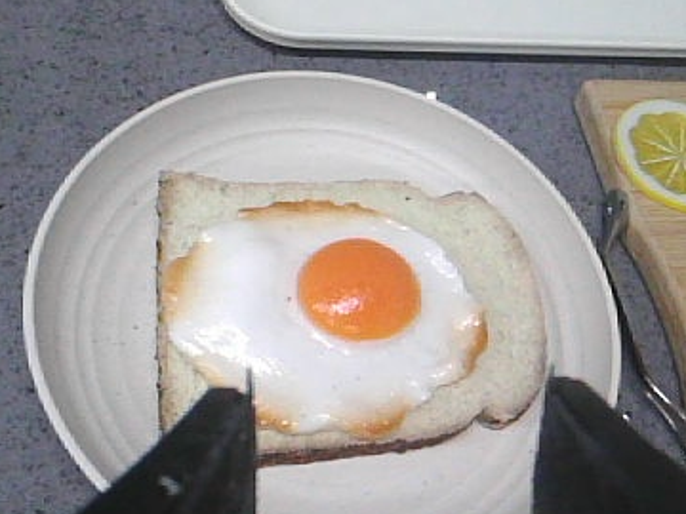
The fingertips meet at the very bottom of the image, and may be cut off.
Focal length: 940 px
**Question:** How far must the fingertips go to be at the bread?
**Answer:** 23.7 cm

**Question:** Fingertips to the egg: how far?
**Answer:** 19.3 cm

